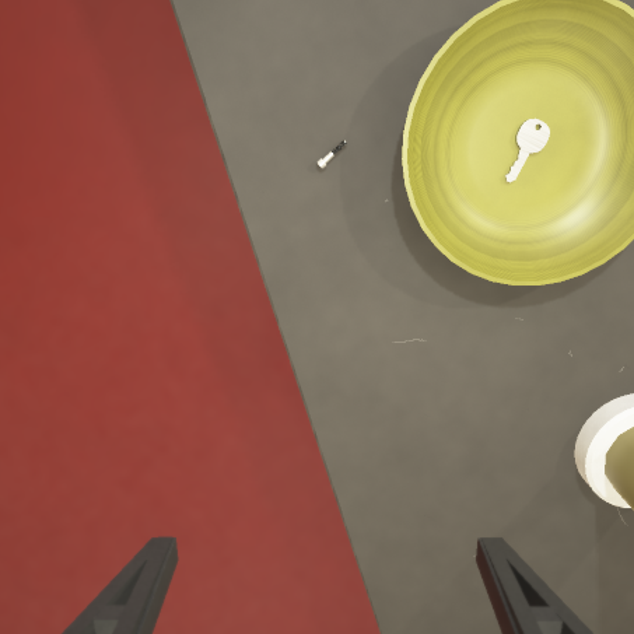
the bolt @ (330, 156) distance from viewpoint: 0.349 meters
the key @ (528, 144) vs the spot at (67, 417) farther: the spot at (67, 417)
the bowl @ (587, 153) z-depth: 0.353 meters
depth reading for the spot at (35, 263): 1.228 meters
